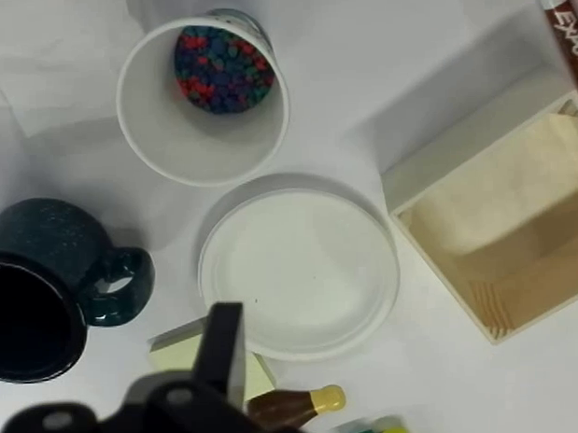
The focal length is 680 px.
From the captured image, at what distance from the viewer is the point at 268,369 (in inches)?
22.02

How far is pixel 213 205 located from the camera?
50.0 centimetres

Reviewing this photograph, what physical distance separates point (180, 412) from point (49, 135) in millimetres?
408

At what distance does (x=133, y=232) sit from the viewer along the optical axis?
1.686 feet

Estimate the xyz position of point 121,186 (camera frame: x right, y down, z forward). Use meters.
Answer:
(-0.120, -0.022, 0.496)

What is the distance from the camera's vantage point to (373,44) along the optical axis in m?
0.439

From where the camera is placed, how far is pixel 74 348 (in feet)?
1.495

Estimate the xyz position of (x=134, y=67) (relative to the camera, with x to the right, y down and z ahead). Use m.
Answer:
(-0.082, -0.079, 0.367)

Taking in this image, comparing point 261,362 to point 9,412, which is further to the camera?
point 9,412

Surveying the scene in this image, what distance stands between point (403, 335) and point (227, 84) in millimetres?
247

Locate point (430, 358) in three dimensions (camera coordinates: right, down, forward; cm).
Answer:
(11.6, 11.7, 55.7)

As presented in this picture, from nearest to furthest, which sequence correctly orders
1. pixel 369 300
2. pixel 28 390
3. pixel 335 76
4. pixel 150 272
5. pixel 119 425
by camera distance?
pixel 119 425, pixel 335 76, pixel 150 272, pixel 369 300, pixel 28 390

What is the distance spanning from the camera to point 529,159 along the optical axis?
470mm

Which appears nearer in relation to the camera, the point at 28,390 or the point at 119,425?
the point at 119,425

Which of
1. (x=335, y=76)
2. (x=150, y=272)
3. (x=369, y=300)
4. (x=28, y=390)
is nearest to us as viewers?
(x=335, y=76)

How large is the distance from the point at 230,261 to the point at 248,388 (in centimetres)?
12.1

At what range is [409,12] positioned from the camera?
429mm

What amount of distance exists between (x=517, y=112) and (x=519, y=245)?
12.4cm

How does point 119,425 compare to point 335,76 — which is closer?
point 119,425

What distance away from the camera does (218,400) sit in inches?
4.50

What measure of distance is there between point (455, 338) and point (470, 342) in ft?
0.043

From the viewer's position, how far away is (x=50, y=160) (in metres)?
0.489

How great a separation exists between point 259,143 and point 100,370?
279mm
